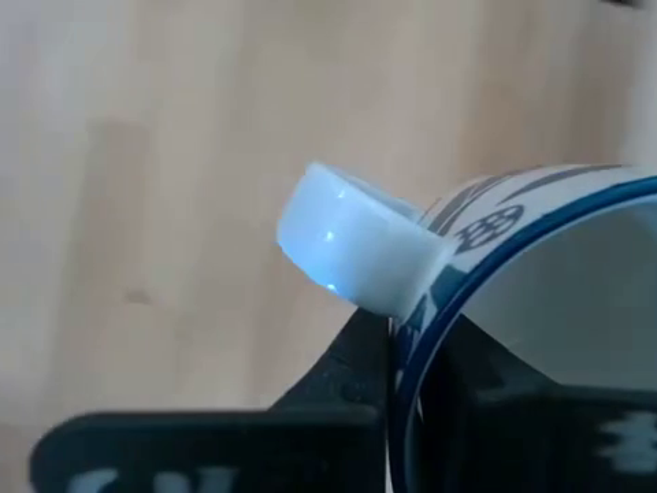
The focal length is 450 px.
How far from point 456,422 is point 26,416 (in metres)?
0.356

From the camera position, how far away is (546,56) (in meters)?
0.383

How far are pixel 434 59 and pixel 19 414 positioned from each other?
412 millimetres

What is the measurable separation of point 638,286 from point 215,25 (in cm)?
33.7

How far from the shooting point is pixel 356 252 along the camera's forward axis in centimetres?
9.1

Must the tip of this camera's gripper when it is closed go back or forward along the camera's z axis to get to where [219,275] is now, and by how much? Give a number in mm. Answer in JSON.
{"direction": "forward", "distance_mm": 230}

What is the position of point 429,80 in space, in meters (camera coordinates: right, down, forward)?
(0.084, -0.139, 0.367)

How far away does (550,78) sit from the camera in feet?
1.255

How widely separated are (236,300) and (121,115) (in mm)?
161

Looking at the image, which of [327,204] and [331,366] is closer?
[331,366]

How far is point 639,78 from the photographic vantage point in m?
0.394

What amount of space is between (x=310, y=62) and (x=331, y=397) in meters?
0.338

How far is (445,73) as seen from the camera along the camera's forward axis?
370 mm

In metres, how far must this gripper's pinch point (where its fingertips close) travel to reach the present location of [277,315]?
0.243

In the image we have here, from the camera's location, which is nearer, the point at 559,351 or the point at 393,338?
the point at 393,338

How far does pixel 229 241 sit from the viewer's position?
341mm

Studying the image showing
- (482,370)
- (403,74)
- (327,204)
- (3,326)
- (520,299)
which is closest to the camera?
(482,370)

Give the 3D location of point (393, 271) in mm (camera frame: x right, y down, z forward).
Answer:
(13, 5, 91)

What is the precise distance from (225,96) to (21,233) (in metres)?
0.175

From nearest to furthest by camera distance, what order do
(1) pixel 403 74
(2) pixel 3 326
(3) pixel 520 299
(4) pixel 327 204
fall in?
(4) pixel 327 204, (3) pixel 520 299, (2) pixel 3 326, (1) pixel 403 74

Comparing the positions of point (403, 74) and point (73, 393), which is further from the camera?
point (403, 74)

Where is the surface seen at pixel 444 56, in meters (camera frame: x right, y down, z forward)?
(0.098, -0.160, 0.370)

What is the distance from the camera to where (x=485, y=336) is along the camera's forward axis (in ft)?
0.268

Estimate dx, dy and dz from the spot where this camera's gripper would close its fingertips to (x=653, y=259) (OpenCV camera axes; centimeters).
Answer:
(7.5, -1.5, 1.0)

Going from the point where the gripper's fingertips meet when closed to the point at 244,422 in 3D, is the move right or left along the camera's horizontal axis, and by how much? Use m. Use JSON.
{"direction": "left", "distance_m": 0.022}

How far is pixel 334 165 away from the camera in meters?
0.354

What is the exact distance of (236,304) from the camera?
1.114 feet
